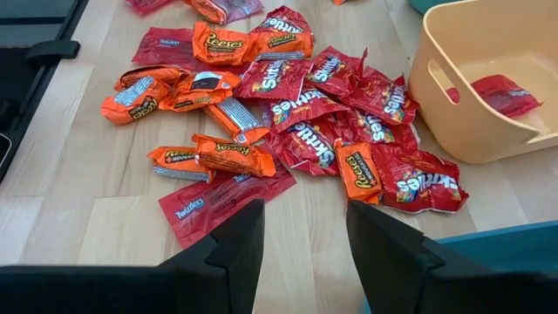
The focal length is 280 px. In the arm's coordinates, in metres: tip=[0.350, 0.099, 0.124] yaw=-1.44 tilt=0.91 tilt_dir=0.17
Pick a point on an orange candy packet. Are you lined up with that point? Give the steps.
Orange candy packet: pixel (223, 155)
Going straight down, the gripper lands at: (303, 270)
Error right in the picture ≈ -0.064 m
Error up in the picture ≈ 0.086 m
Picture right, in the arm's axes = (cos(yaw), sin(yaw)) = (cos(-1.44), sin(-1.44)) = (0.130, -0.991)
Picture up, in the arm's axes = (-sin(yaw), cos(yaw)) = (0.991, 0.130)
Move = error right × picture right + error up × picture up = -0.064 × (0.130, -0.991) + 0.086 × (0.991, 0.130) = (0.077, 0.075) m
New position = tip + move = (0.350, 0.099) + (0.077, 0.075) = (0.427, 0.174) m
Distance to move = √(0.077² + 0.075²) = 0.107 m
Lined up (within 0.02 m)? 0.107 ≥ 0.02, so no
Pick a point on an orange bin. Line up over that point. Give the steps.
Orange bin: pixel (486, 37)
Going straight down, the gripper lands at: (303, 270)
Error right in the picture ≈ 0.205 m
Error up in the picture ≈ 0.226 m
Picture right, in the arm's axes = (cos(yaw), sin(yaw)) = (cos(-1.44), sin(-1.44)) = (0.130, -0.991)
Picture up, in the arm's axes = (-sin(yaw), cos(yaw)) = (0.991, 0.130)
Move = error right × picture right + error up × picture up = 0.205 × (0.130, -0.991) + 0.226 × (0.991, 0.130) = (0.251, -0.174) m
New position = tip + move = (0.350, 0.099) + (0.251, -0.174) = (0.601, -0.075) m
Distance to move = √(0.251² + (-0.174)²) = 0.305 m
Lined up already (within 0.02 m)? 0.305 ≥ 0.02, so no
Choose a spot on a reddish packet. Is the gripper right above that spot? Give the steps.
Reddish packet: pixel (198, 208)
Going straight down, the gripper lands at: (303, 270)
Error right in the picture ≈ -0.087 m
Error up in the picture ≈ 0.048 m
Picture right, in the arm's axes = (cos(yaw), sin(yaw)) = (cos(-1.44), sin(-1.44)) = (0.130, -0.991)
Picture up, in the arm's axes = (-sin(yaw), cos(yaw)) = (0.991, 0.130)
Move = error right × picture right + error up × picture up = -0.087 × (0.130, -0.991) + 0.048 × (0.991, 0.130) = (0.036, 0.092) m
New position = tip + move = (0.350, 0.099) + (0.036, 0.092) = (0.386, 0.191) m
Distance to move = √(0.036² + 0.092²) = 0.099 m
Lined up (within 0.02 m)? 0.099 ≥ 0.02, so no
